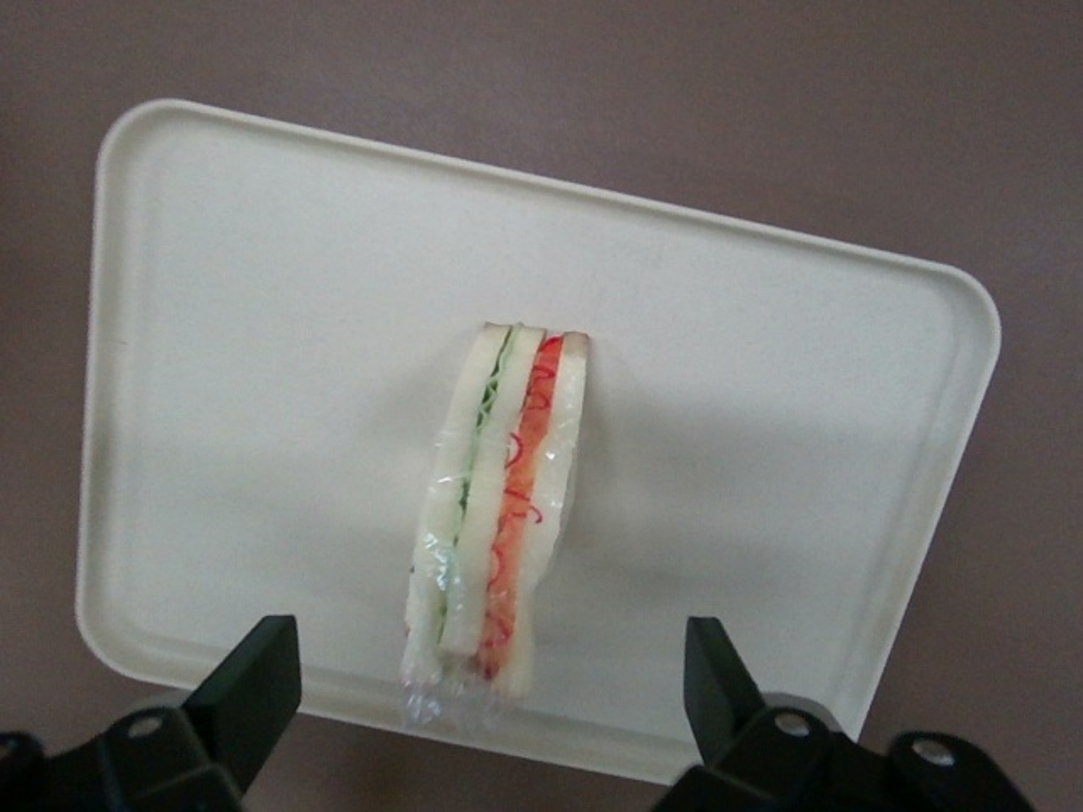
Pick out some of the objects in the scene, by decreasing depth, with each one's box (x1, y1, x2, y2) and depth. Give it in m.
white rectangular tray: [76, 102, 998, 782]; 0.288 m
wrapped sandwich: [401, 325, 589, 721]; 0.219 m

